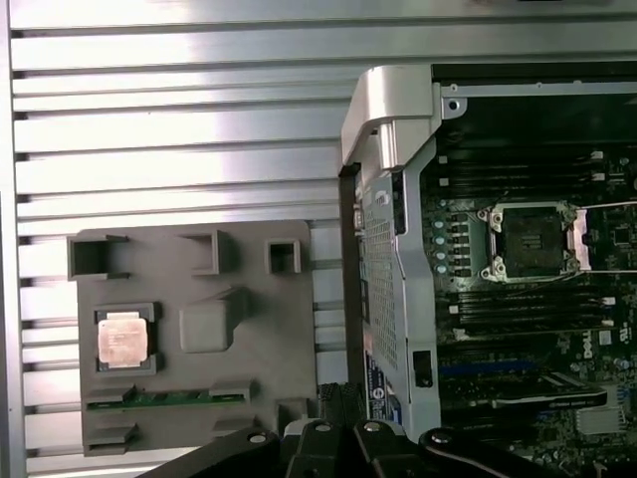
Please report the distance between the lens and the surface at (585, 150).
A) 17 centimetres B) 37 centimetres C) 25 centimetres
B

For this image, determine the depth of the surface at (257, 287).
A) 15 centimetres B) 23 centimetres C) 37 centimetres D) 60 centimetres
C

In this picture, how far from the camera is the surface at (134, 30)?
A) 72 centimetres B) 254 centimetres C) 135 centimetres D) 38 centimetres
D

Tell me how far into the scene the surface at (258, 377) sits, measured from the camera.
A) 14 centimetres B) 37 centimetres C) 9 centimetres D) 23 centimetres
B

